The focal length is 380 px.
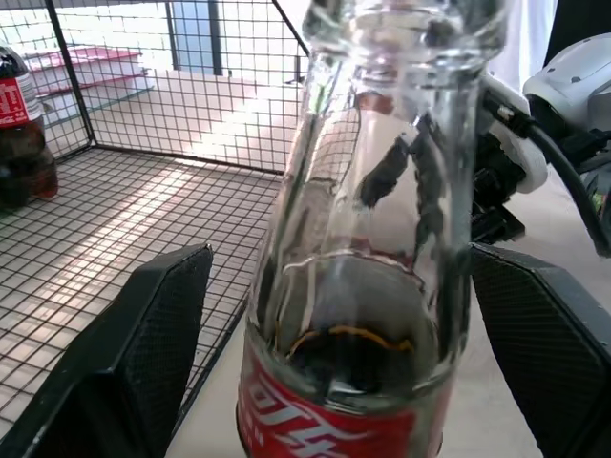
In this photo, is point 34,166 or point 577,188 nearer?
point 577,188

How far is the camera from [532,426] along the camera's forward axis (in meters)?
0.069

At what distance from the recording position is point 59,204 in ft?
1.032

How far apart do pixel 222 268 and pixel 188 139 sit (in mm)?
235

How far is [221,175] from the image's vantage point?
1.214 ft

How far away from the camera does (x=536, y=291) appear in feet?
0.231

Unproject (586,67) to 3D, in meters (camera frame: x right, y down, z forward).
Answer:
(0.169, -0.097, 0.226)

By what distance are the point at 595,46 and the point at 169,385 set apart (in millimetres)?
294

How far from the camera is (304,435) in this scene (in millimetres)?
76

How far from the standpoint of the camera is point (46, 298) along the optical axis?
22.6 cm

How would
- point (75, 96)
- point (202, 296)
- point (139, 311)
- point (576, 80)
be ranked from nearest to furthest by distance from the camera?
point (139, 311) < point (202, 296) < point (576, 80) < point (75, 96)

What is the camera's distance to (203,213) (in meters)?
0.312

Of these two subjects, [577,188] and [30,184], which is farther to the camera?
[30,184]

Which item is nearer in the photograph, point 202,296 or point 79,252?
point 202,296

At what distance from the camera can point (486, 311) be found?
8.6 centimetres

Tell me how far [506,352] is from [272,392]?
48 millimetres

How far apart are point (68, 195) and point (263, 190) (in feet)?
0.562

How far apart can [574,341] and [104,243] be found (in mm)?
284

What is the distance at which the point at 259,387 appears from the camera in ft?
0.248

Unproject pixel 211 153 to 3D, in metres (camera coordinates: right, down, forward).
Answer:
(-0.101, -0.081, 0.405)

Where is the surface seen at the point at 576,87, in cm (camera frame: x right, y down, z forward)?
(16.2, -8.5, 22.5)

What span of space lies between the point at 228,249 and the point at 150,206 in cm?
9.5

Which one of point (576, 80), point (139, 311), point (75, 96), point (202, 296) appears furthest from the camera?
point (75, 96)
